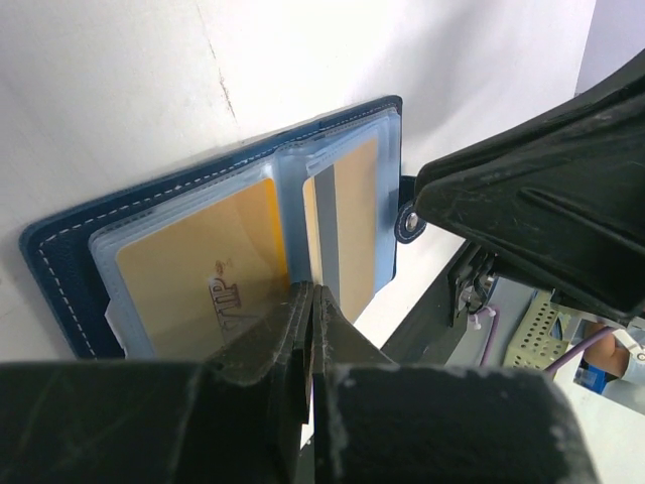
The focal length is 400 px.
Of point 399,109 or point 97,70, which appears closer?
point 97,70

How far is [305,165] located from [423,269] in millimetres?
175

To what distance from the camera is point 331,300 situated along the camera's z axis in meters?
0.119

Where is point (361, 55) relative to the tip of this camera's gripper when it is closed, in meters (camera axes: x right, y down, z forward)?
(0.018, -0.092, 0.007)

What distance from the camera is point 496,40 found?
0.254m

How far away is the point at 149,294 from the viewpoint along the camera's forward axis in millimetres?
106

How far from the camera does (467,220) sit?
0.464ft

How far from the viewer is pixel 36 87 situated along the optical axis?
80 millimetres

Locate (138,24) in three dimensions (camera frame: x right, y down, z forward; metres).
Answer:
(-0.044, -0.052, 0.091)

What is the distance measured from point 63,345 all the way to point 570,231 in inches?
6.14

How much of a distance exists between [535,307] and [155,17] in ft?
2.573

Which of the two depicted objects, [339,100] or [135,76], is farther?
[339,100]

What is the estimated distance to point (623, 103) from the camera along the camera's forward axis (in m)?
0.122

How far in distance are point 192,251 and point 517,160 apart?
10.6 cm

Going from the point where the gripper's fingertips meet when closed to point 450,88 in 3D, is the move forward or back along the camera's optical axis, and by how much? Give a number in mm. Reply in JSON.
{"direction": "forward", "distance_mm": 75}

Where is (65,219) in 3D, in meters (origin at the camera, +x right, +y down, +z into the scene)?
(-0.060, -0.006, 0.089)

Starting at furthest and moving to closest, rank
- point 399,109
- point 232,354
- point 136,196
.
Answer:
point 399,109
point 136,196
point 232,354

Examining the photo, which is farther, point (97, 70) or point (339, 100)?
point (339, 100)

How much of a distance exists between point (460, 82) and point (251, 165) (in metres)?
0.165

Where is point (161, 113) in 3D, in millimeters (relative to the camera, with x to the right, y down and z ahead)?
(-43, -35, 102)

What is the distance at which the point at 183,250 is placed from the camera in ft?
0.359

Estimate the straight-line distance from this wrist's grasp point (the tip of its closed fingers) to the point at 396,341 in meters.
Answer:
0.152

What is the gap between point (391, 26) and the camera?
0.165 metres

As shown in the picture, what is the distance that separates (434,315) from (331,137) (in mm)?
226

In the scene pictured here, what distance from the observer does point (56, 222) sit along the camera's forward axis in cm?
8.8

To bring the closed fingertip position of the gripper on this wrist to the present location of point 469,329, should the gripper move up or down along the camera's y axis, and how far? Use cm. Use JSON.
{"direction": "down", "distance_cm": 7.6}

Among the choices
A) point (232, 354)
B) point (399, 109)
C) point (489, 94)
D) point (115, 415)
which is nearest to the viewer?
point (115, 415)
